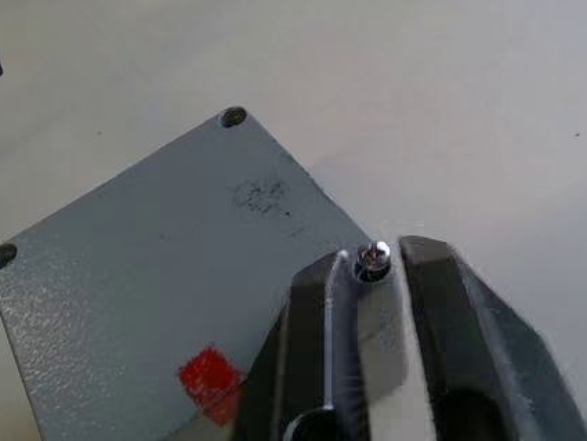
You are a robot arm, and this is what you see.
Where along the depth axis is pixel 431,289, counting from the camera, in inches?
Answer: ~3.1 in
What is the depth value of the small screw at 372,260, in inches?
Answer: ~4.0 in
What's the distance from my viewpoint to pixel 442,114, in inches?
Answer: ~8.2 in
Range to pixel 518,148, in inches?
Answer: ~7.5 in
